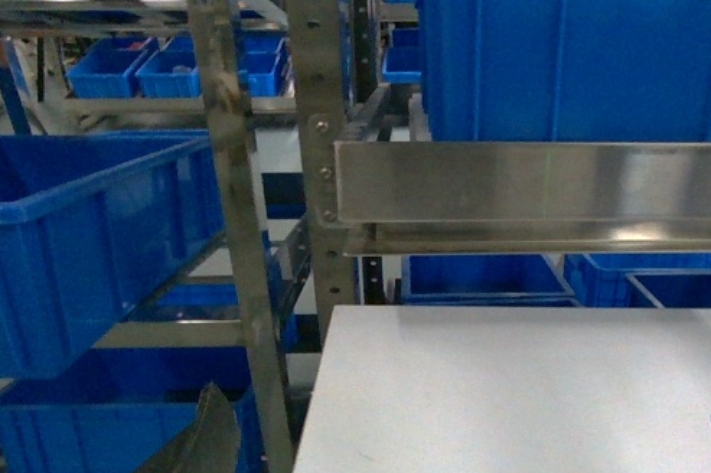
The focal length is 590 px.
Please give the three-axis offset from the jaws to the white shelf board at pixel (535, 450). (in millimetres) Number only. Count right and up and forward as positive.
+71, -258, +240
